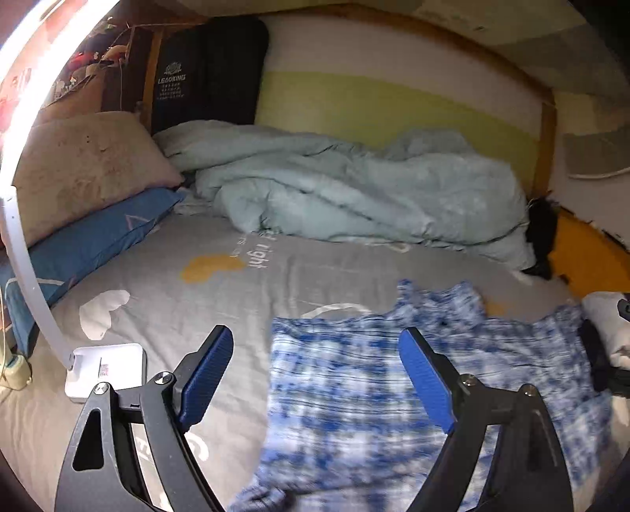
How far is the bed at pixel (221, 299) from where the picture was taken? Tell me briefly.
About 39.2 centimetres from the camera.
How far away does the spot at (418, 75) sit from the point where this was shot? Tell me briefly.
The depth is 72.8 centimetres.
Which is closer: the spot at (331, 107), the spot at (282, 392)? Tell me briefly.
The spot at (282, 392) sits closer.
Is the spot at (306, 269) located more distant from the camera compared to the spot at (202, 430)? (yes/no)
yes
